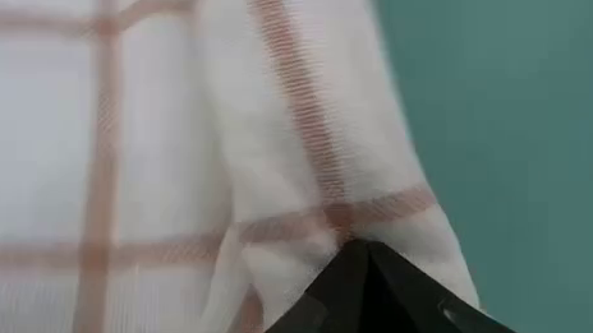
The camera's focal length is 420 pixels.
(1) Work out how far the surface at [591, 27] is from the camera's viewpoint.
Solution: Around 6.5 inches
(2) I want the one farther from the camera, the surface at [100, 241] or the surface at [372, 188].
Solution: The surface at [100, 241]
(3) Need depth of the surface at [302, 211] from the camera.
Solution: Around 4.0 inches
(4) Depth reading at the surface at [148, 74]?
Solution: Around 5.1 inches
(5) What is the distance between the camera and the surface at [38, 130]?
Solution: Around 5.0 inches
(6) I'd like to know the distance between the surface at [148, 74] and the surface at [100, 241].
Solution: Around 2.0 inches
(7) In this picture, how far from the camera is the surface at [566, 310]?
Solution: Around 5.0 inches
